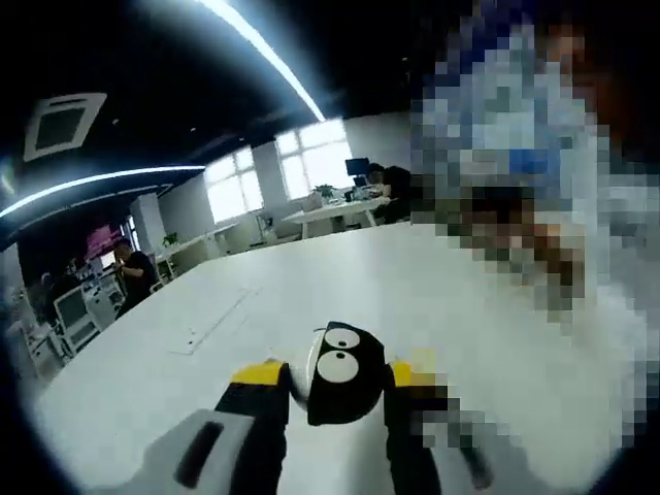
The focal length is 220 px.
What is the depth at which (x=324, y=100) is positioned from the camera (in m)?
3.19

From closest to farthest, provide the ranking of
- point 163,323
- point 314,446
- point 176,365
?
point 314,446 < point 176,365 < point 163,323

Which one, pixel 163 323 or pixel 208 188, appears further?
pixel 208 188

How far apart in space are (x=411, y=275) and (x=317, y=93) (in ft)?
12.52

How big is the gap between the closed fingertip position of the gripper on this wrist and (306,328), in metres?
0.21

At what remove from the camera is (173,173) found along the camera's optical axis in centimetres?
412.4

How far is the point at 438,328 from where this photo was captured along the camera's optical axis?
255 millimetres

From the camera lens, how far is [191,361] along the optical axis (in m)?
0.28

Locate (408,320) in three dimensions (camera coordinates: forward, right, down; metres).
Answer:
(0.290, 0.105, 0.083)

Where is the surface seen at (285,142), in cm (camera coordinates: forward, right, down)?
(444.5, -116.8, -277.1)

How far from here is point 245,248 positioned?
16.391 ft

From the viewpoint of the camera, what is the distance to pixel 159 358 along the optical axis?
28.4 cm

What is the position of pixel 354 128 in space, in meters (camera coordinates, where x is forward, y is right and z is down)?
(4.142, 0.419, -2.936)

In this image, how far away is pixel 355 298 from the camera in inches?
15.17

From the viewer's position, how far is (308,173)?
15.195 ft

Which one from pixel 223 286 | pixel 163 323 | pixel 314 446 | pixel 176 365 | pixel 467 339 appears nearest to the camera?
pixel 314 446

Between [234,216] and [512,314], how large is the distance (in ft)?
18.99

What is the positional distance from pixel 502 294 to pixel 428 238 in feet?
1.20

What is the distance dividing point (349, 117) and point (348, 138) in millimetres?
561

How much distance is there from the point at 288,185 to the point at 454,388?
5.12 metres

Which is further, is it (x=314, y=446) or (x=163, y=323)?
(x=163, y=323)

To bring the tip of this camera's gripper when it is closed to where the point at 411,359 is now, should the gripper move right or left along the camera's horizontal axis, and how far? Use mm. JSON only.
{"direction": "right", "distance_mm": 90}

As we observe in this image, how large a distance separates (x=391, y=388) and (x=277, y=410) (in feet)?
0.16

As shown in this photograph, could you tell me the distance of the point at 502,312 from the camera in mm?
235

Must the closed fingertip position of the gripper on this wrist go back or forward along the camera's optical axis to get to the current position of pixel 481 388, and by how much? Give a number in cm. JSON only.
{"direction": "forward", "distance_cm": 2.6}

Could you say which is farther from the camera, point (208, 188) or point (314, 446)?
point (208, 188)

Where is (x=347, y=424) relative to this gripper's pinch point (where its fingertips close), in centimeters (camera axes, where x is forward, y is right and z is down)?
(3.5, 1.3, 9.9)
